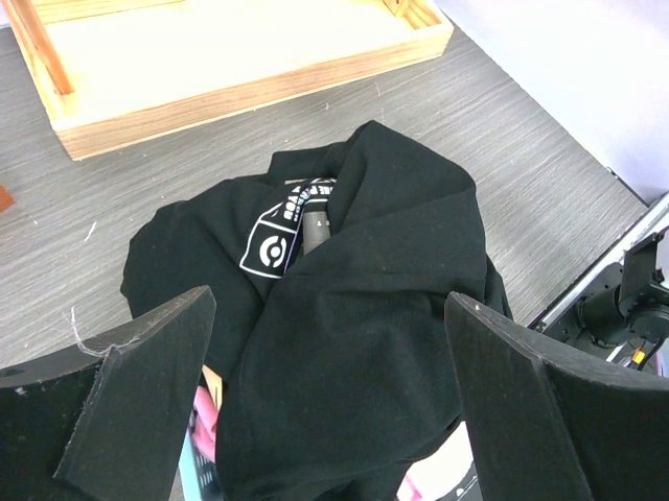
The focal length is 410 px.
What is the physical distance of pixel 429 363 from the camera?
0.240 metres

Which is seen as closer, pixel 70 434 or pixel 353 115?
pixel 70 434

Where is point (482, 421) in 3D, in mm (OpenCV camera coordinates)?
(41, 47, 113)

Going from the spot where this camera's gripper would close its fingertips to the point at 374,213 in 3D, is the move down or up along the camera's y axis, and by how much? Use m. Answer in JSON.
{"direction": "up", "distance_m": 0.040}

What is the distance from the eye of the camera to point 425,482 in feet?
0.984

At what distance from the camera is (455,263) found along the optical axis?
23.9cm

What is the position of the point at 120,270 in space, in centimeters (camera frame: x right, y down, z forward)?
(-22.4, 2.0, 42.7)

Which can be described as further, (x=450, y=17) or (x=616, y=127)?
(x=450, y=17)

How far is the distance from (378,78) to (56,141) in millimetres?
441

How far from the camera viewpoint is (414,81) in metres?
0.636

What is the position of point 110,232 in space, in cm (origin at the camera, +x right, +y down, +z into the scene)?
(-24.3, -2.2, 44.2)

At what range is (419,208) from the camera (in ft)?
0.818

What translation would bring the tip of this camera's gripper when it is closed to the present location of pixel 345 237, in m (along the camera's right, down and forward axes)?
(0.009, -0.025, 0.086)

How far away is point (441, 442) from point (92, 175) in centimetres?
45.4

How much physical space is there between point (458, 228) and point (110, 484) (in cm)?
22.0

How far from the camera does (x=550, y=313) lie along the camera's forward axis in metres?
0.506

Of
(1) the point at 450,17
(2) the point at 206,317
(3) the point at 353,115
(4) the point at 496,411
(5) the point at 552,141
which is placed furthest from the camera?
(1) the point at 450,17

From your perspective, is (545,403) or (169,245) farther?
(169,245)

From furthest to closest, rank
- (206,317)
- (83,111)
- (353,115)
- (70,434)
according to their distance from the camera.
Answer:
(353,115)
(83,111)
(206,317)
(70,434)

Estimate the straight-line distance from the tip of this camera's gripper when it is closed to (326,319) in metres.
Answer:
0.079

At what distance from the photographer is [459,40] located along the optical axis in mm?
704

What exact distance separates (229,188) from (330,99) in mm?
364

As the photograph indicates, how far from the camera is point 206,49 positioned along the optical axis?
572 millimetres

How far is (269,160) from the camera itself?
0.522 meters

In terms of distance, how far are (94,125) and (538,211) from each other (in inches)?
22.53

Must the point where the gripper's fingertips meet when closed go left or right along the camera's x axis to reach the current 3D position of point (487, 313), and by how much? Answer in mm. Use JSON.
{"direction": "right", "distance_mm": 47}

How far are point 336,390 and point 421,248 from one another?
0.306 ft
